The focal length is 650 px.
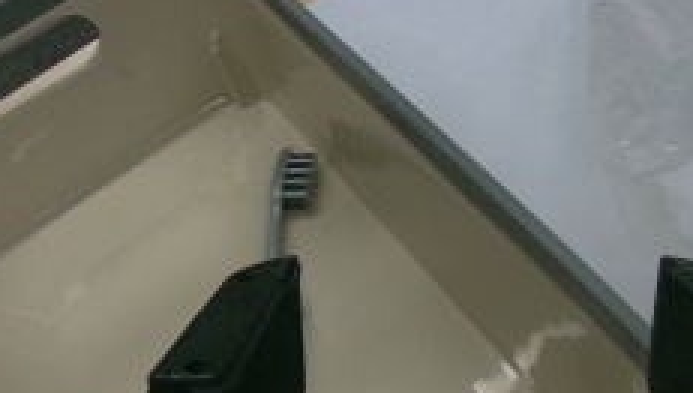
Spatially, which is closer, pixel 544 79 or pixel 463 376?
pixel 463 376

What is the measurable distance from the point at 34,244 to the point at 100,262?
36 mm

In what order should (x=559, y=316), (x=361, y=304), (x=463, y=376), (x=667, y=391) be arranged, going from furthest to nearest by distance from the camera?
(x=361, y=304) → (x=463, y=376) → (x=559, y=316) → (x=667, y=391)

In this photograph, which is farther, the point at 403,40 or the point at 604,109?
the point at 403,40

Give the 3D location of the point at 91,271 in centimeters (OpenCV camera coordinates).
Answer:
(-10.7, 3.2, 28.8)

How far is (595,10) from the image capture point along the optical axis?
0.31 m

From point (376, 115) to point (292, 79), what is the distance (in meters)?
0.08

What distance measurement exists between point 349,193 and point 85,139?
0.388 feet

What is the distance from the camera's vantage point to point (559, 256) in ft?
0.49

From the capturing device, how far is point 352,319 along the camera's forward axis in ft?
0.81

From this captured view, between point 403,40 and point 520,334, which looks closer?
point 520,334

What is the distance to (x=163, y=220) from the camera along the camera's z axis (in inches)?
11.55

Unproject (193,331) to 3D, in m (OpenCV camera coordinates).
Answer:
(-0.018, 0.016, 0.080)

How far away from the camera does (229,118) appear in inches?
12.48

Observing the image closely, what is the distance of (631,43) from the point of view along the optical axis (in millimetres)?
292

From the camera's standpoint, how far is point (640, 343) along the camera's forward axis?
0.13 m

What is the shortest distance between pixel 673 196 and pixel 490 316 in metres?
0.10

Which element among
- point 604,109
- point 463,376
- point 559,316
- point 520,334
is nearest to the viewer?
point 559,316

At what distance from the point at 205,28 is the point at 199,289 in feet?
0.36

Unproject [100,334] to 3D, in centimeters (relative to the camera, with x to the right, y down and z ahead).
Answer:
(-9.8, 5.6, 27.0)

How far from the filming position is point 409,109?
7.27 inches

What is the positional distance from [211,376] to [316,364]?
0.18 m

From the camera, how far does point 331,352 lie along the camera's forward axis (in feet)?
0.79
